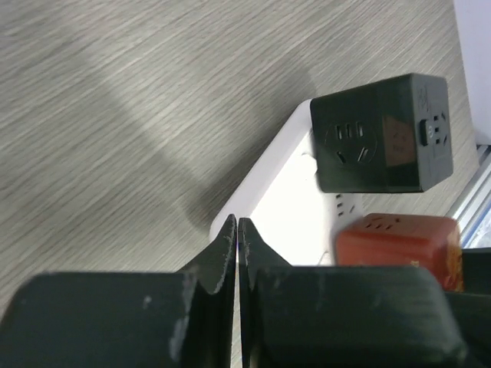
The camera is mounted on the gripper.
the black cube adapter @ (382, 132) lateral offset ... 7 cm to the right.
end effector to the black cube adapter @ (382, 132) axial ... 4 cm.
